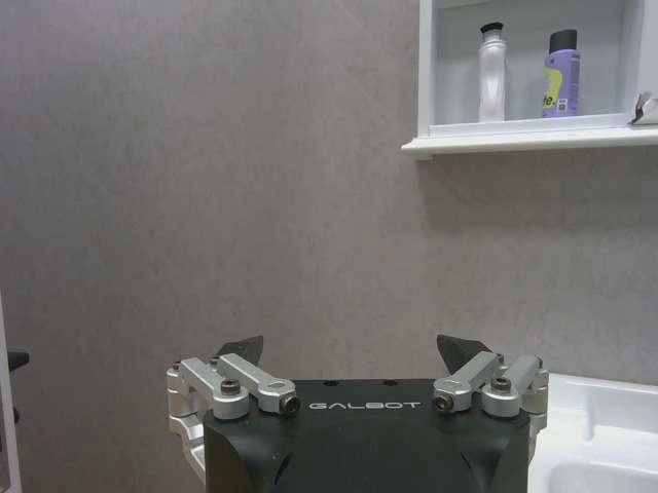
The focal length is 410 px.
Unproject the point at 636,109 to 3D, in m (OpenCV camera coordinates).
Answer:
(0.386, -0.180, 0.502)

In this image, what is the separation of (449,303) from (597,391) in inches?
10.39

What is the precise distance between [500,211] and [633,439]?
1.312ft

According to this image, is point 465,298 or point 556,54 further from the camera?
point 465,298

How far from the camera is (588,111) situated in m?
0.615

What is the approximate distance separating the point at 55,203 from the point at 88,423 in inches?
24.46

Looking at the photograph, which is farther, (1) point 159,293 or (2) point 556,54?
(1) point 159,293

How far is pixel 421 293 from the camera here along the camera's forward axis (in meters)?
0.749

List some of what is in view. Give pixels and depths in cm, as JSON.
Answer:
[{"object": "cabinet", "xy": [514, 141], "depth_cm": 55.0}, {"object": "purple bottle", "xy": [561, 74], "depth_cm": 55.3}, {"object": "grey wall", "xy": [207, 185], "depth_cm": 89.1}]

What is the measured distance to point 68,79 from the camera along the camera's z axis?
3.283 feet

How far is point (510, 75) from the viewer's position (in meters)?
0.646

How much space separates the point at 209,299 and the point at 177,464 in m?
0.469

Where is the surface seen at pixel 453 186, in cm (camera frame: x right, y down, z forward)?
(21.6, -11.5, 70.3)

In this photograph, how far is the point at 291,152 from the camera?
809 millimetres

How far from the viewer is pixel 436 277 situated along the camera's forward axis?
735 mm

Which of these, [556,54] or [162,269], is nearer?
[556,54]

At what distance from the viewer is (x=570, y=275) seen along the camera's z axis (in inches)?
25.79

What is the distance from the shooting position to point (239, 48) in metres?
0.822
